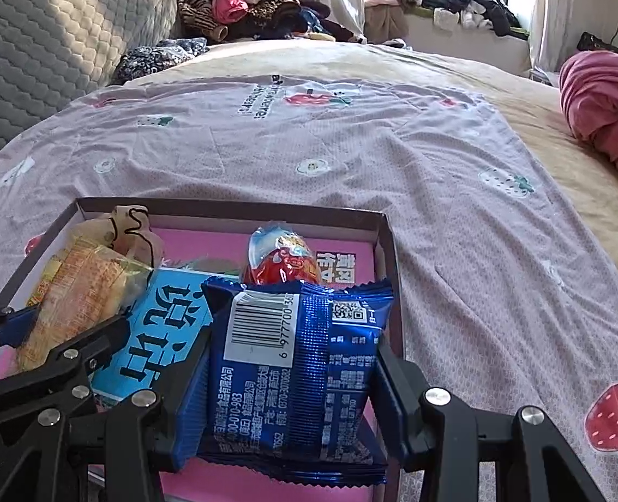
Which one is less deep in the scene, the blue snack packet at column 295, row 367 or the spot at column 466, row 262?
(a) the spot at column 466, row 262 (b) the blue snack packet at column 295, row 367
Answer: b
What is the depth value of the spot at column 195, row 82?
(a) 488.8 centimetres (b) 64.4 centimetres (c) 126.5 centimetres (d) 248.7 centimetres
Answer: b
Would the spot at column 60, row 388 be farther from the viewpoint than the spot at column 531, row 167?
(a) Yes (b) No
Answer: b
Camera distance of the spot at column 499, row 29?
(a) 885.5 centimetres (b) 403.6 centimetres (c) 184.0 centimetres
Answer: c
